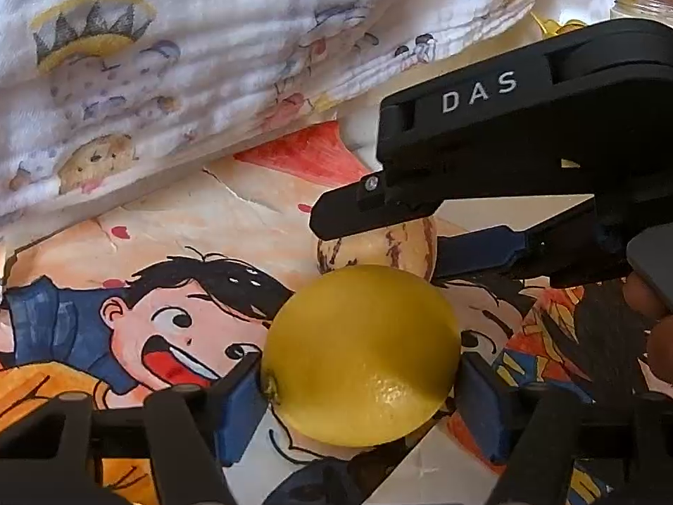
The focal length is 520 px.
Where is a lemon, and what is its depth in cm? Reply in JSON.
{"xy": [363, 355], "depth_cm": 13.1}
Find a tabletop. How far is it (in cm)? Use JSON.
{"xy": [5, 383], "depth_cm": 13.3}
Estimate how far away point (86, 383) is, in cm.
14.7
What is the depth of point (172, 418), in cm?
8.6
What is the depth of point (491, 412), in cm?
10.3
